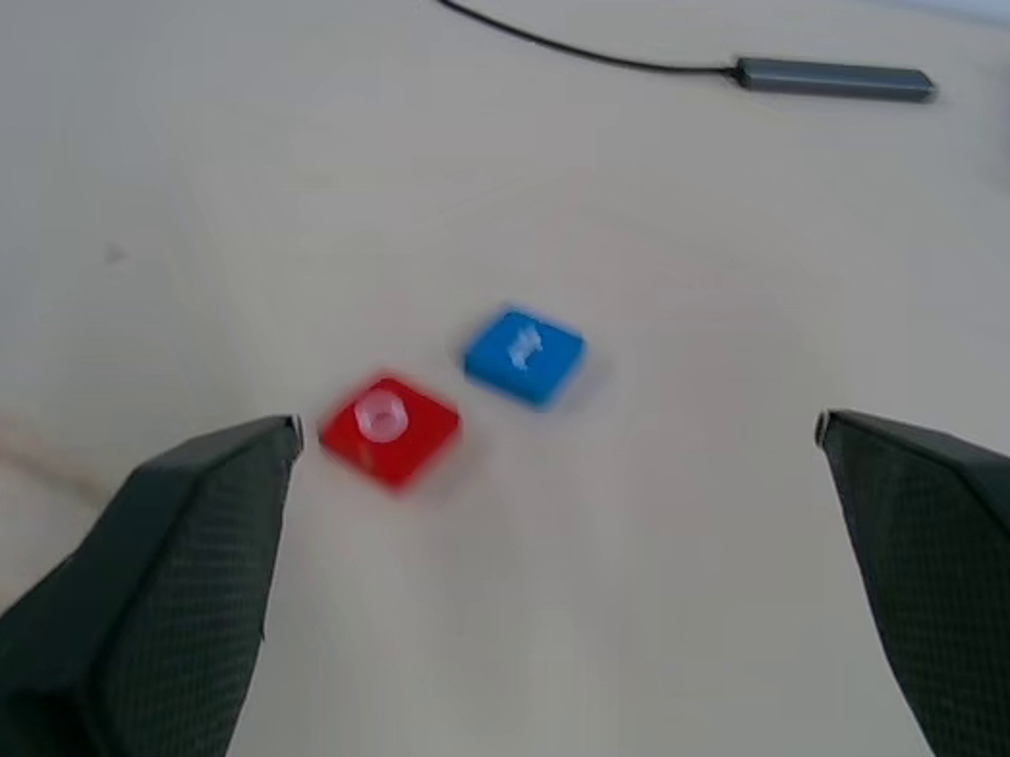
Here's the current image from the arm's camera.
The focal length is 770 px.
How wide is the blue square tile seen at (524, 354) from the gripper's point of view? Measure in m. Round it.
0.03

